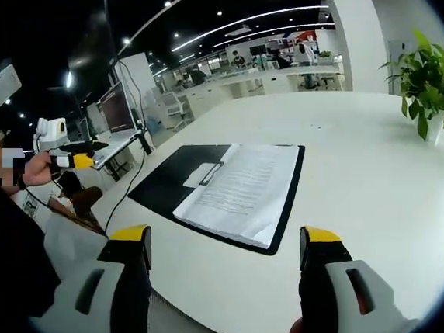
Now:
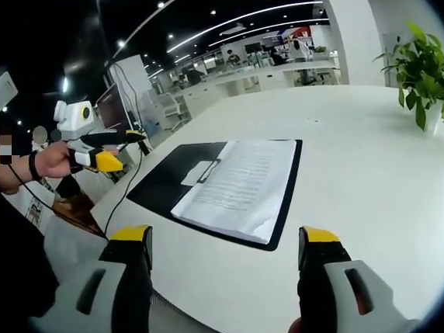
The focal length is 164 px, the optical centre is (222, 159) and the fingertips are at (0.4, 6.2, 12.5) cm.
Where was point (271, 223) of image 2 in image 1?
[271, 228]
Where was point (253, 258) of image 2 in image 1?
[253, 262]
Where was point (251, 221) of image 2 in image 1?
[253, 226]
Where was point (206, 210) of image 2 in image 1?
[208, 213]
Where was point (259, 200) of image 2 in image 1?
[261, 205]
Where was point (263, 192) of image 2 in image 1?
[265, 197]
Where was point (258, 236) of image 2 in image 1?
[258, 240]
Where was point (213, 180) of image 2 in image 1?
[216, 183]
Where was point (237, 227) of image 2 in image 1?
[239, 230]
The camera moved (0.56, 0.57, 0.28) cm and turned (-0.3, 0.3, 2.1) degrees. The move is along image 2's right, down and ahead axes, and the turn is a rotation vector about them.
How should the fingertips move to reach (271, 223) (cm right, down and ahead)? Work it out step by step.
In image 1: (271, 228)
Lens distortion: small
Corrected for the turn = (271, 228) rotated by (0.3, -0.3, -2.1) degrees = (272, 225)
Disparity in y = 225 − 223 = 2 px, too small to triangulate
Depth by eye ≈ 24.0 cm
Right of the camera ≈ 7.9 cm
Down from the camera ≈ 10.2 cm
From the fingertips = (right, down, depth) − fingertips = (7.9, 10.2, 24.0) − (0.4, 6.2, 12.5) = (7.5, 4.0, 11.5) cm
If I closed now, would that point be between the fingertips? no
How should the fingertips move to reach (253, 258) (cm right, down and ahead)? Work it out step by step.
In image 1: (253, 262)
Lens distortion: too large to triangulate
Depth by eye ≈ 20.6 cm
Right of the camera ≈ 4.6 cm
Down from the camera ≈ 14.7 cm
From the fingertips = (right, down, depth) − fingertips = (4.6, 14.7, 20.6) − (0.4, 6.2, 12.5) = (4.2, 8.5, 8.1) cm
If I closed now, would that point be between the fingertips? no
